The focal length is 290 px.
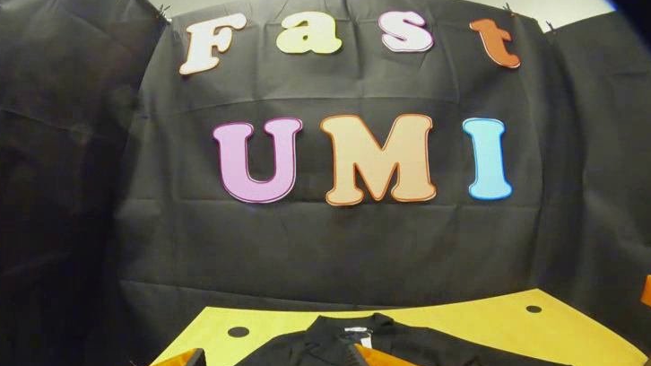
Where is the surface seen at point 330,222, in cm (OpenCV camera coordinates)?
(1.6, 13.3, 85.3)

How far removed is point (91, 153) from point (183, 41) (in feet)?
2.25

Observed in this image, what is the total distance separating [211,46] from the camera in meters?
0.95

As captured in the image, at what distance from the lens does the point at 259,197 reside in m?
0.88

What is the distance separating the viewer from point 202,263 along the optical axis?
84.6cm

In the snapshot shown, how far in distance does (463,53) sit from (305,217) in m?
0.89

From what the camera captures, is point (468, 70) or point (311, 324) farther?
point (468, 70)

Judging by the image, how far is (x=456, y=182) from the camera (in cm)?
83.4

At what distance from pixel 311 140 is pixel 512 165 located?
0.69 meters

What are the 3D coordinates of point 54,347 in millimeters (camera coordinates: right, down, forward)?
(-642, 441, 320)

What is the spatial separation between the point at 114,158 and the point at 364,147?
2.684 ft

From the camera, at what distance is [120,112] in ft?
2.56

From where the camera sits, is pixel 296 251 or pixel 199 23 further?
pixel 199 23

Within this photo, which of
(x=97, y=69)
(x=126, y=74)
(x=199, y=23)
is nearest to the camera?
(x=97, y=69)

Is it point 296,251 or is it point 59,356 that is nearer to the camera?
point 59,356

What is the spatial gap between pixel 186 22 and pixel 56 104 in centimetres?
78.4

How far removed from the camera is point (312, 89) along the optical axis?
35.14 inches

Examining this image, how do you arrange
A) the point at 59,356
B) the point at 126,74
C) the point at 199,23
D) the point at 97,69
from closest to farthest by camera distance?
the point at 59,356 → the point at 97,69 → the point at 126,74 → the point at 199,23

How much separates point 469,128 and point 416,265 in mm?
528

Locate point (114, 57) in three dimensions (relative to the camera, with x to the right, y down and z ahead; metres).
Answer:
(-0.693, -0.538, 0.692)

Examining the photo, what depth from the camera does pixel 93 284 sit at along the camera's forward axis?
0.59m

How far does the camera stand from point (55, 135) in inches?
18.46

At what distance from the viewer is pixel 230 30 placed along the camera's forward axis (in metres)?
0.95
